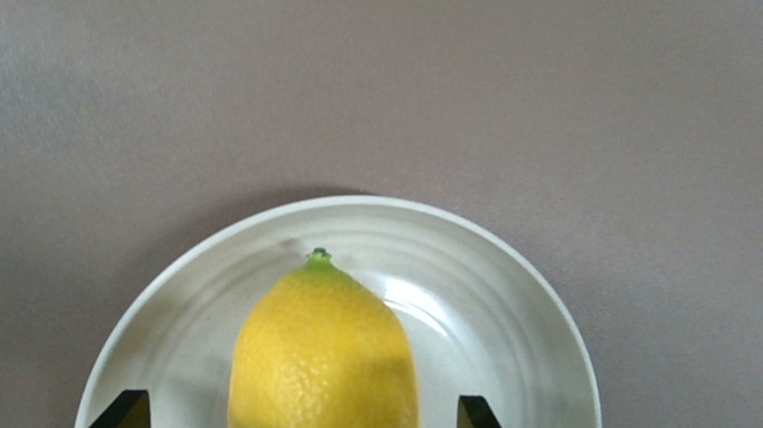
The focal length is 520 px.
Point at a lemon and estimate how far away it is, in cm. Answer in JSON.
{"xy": [323, 385], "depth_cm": 14.8}
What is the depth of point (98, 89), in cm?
19.3
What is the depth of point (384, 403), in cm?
15.1
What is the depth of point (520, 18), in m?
0.215
